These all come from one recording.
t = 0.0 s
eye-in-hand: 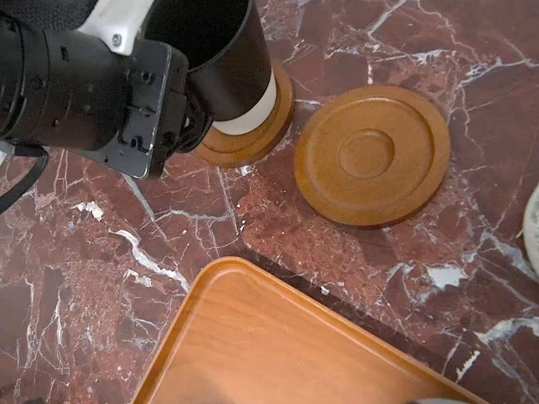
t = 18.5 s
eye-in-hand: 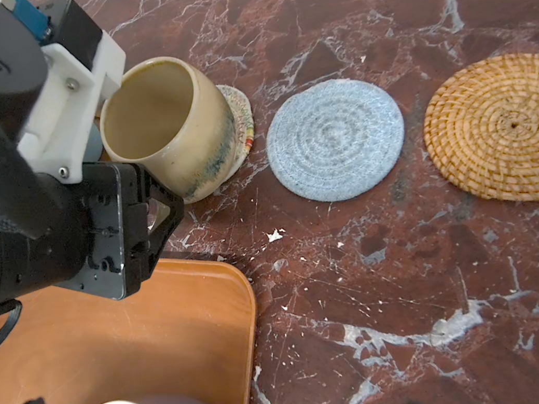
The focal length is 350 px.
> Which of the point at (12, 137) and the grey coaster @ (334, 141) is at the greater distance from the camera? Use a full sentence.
Given the point at (12, 137) and the grey coaster @ (334, 141), the farther one from the lens is the grey coaster @ (334, 141).
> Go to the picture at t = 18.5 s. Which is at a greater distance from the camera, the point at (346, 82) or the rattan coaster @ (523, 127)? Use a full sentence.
Between the rattan coaster @ (523, 127) and the point at (346, 82), the one that lies farther from the camera is the point at (346, 82).
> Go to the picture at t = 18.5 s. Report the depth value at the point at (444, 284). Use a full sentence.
The point at (444, 284) sits 25.1 cm from the camera.
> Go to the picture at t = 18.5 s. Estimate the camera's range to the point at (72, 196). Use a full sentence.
The distance between the lens and the point at (72, 196) is 16.8 cm.
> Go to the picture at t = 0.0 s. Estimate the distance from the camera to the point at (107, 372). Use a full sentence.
The point at (107, 372) is at a depth of 30.1 cm.
